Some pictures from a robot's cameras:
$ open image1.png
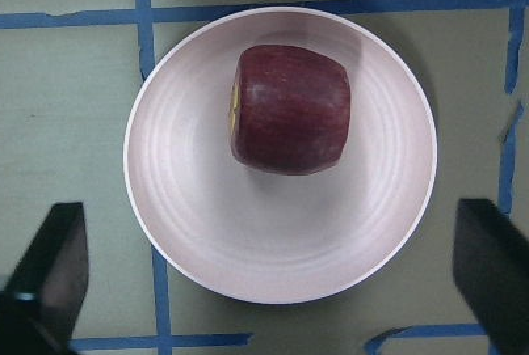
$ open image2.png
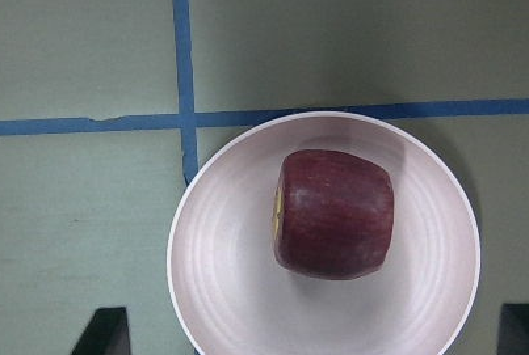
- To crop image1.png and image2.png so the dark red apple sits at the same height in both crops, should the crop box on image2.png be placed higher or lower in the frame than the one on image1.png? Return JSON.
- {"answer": "lower"}
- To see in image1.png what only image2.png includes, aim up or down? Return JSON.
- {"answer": "up"}
